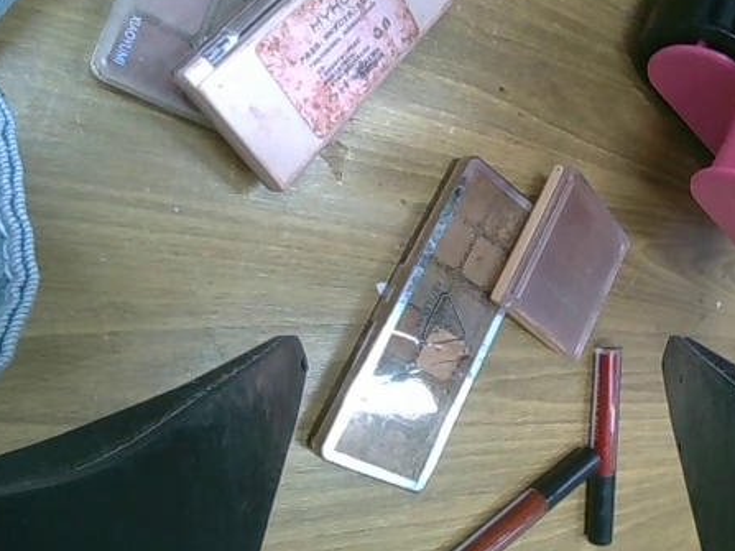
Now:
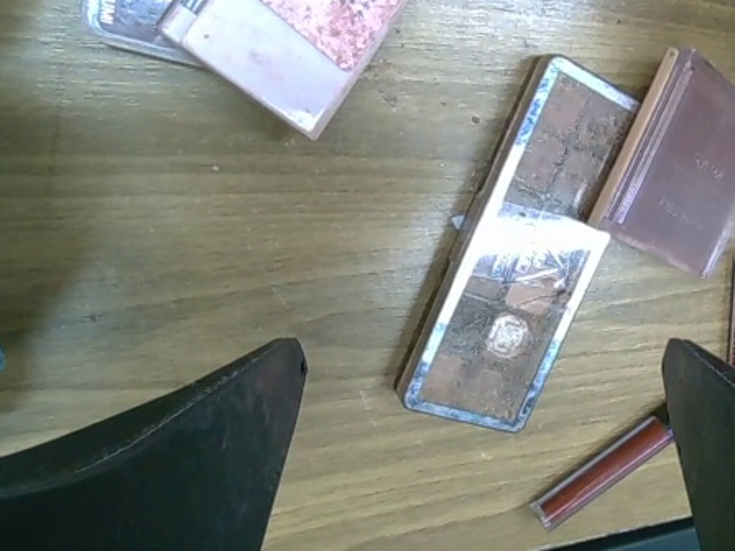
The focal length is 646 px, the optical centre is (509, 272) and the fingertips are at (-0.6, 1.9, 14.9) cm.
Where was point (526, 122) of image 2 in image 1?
[448, 206]
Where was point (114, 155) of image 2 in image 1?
[83, 183]
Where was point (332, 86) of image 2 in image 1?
[307, 148]
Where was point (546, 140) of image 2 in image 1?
[461, 224]
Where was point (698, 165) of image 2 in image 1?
[574, 259]
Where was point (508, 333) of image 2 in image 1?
[418, 393]
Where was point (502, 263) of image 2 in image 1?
[418, 326]
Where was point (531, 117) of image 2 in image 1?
[452, 203]
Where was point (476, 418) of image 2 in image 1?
[384, 474]
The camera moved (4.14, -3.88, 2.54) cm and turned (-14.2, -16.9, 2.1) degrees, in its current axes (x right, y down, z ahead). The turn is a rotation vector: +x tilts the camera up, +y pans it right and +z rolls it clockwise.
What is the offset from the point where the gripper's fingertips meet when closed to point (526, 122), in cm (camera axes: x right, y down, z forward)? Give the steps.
Same point in image 1: (448, 206)
Lens distortion: small
With the camera's turn undone = (448, 206) rotated by (14.2, 16.9, -2.1) degrees = (638, 32)
Disparity in x = 638 - 526 = 112 px
Pixels from centre = 638 - 509 = 129 px
Depth = (focal length * move right - pixels from centre * move ahead) / disparity = (646 * 4.14 - 129 * 2.54) / 112 = (2674.44 - 327.66) / 112 = 2346.78 / 112 = 21.0 cm
Right of the camera = (x - centre x) * depth / focal length = (526 - 509) * 21.0 / 646 = 0.6 cm
Down from the camera = (y - centre y) * depth / focal length = (122 - 272) * 21.0 / 646 = -4.9 cm
Offset = (right, down, depth) - fingertips = (0.6, -4.9, 21.0) - (-0.6, 1.9, 14.9) = (1.2, -6.8, 6.1) cm
Between the fingers? no
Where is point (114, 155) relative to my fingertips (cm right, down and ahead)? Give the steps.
Same point in image 1: (83, 183)
Lens distortion: small
With the camera's turn undone = (83, 183) rotated by (14.2, 16.9, -2.1) degrees = (297, 46)
Disparity in x = 297 - 114 = 183 px
Pixels from centre = 297 - 509 = -212 px
Depth = (focal length * move right - pixels from centre * move ahead) / disparity = (646 * 4.14 - (-212) * 2.54) / 183 = (2674.44 - (-538.48)) / 183 = 3212.92 / 183 = 17.6 cm
Right of the camera = (x - centre x) * depth / focal length = (114 - 509) * 17.6 / 646 = -10.8 cm
Down from the camera = (y - centre y) * depth / focal length = (155 - 272) * 17.6 / 646 = -3.2 cm
Offset = (right, down, depth) - fingertips = (-10.8, -3.2, 17.6) - (-0.6, 1.9, 14.9) = (-10.2, -5.1, 2.7) cm
Between the fingers? no
